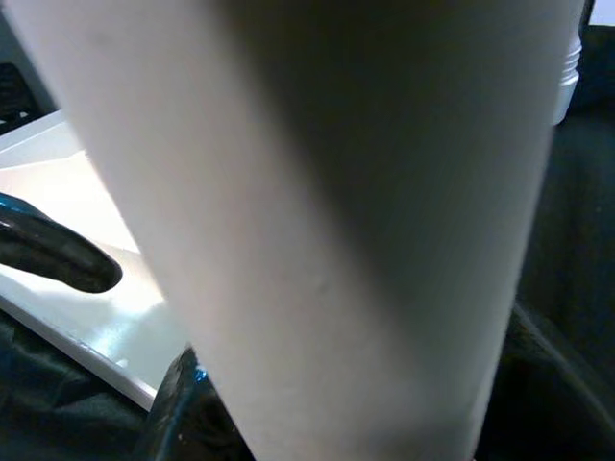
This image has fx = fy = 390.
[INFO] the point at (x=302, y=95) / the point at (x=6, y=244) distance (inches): 5.4
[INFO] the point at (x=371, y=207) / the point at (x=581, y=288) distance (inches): 10.2
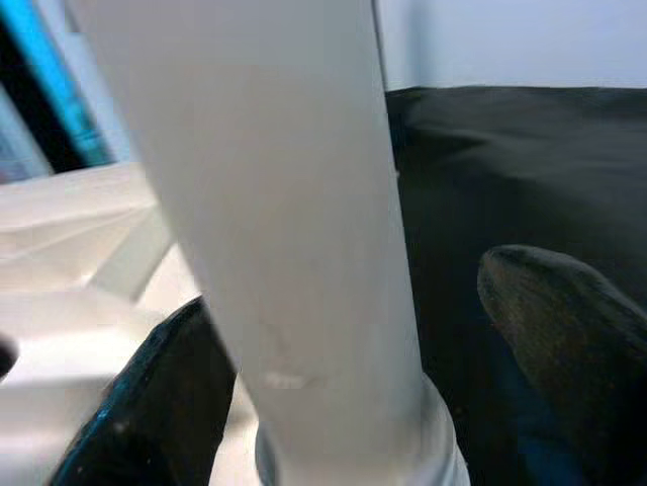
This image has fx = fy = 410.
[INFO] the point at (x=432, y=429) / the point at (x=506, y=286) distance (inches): 1.4
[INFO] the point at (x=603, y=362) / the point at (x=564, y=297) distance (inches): 0.5
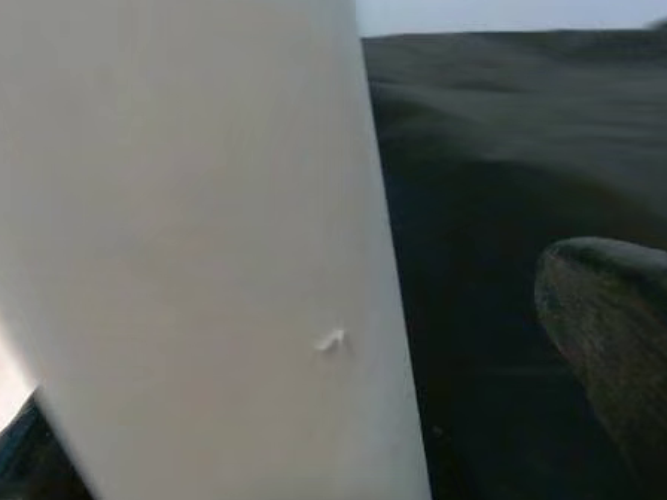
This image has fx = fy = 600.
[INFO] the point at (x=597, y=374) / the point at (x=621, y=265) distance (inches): 0.6
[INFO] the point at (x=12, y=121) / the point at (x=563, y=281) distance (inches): 2.6
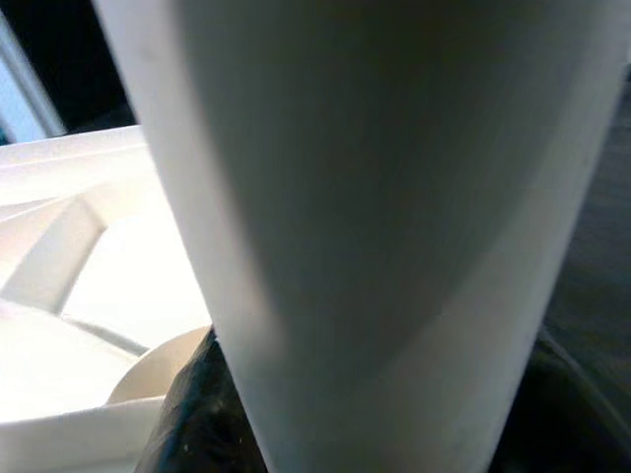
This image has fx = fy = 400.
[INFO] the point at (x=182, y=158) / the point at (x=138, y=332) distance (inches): 7.9
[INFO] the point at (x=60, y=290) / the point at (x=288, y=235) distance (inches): 10.3
